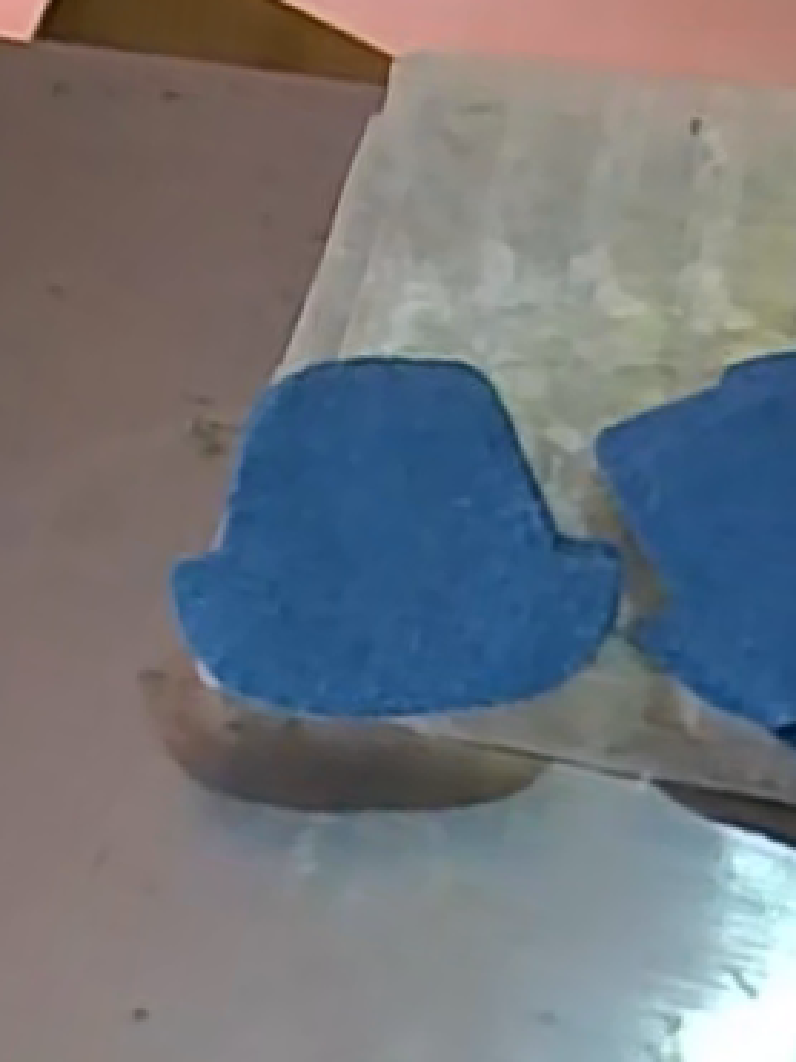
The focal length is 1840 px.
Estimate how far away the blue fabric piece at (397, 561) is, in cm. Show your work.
Edges: (172, 572), (623, 572)
True size ≈ 14.2 cm
Apparent size = 623 − 172 = 451 px
Depth = focal length × true size / apparent size = 1840 × 14.2 / 451 = 57.9 cm
